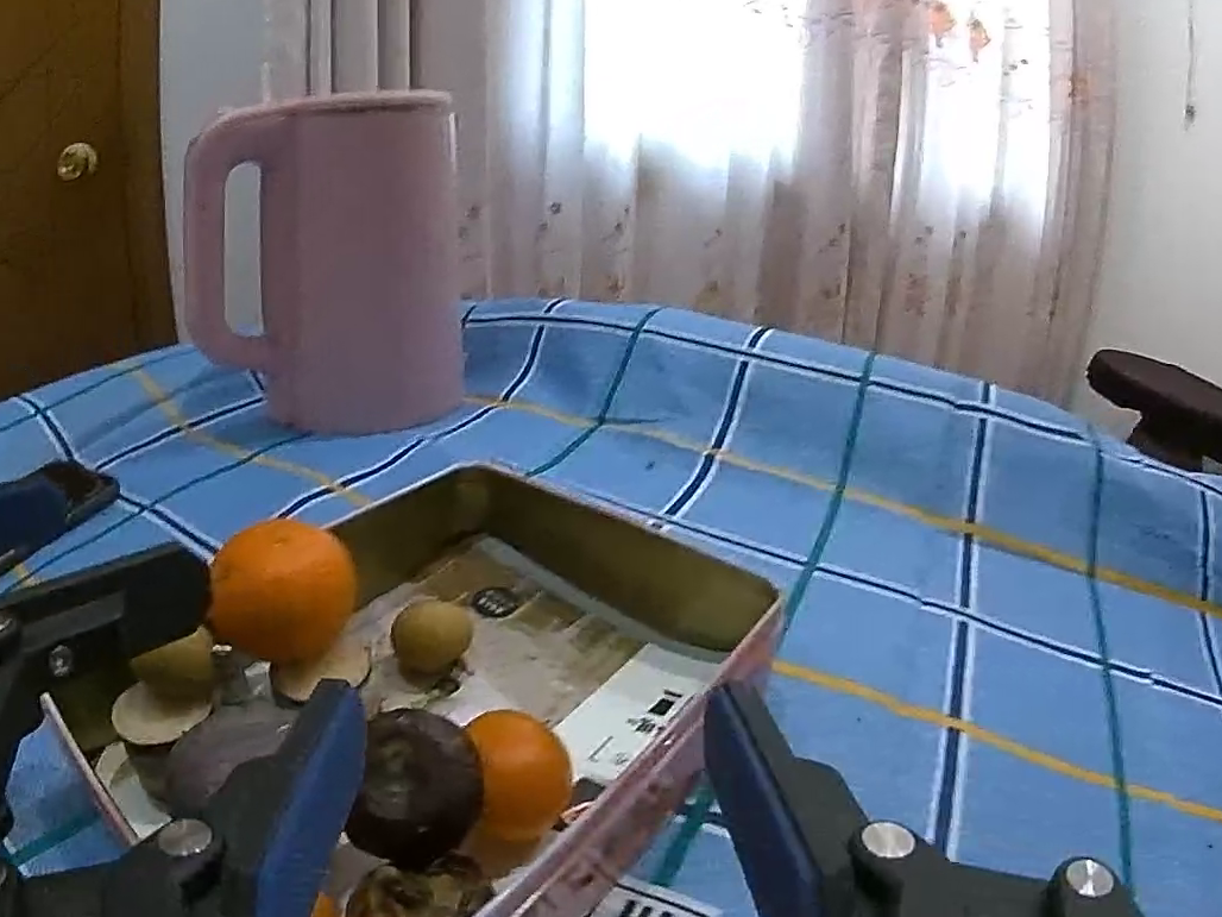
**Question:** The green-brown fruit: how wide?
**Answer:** Looks like 0.028 metres.

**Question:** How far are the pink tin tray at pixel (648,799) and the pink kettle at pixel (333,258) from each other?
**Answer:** About 0.357 metres apart.

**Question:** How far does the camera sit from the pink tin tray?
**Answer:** I'd estimate 0.177 metres.

